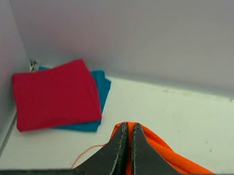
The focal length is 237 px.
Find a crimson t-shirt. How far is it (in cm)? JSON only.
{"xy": [55, 93], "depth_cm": 67.2}
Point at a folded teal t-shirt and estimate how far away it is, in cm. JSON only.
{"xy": [101, 88], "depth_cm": 75.0}
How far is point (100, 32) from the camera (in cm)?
67.1
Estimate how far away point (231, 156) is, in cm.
70.1
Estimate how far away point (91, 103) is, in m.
0.680
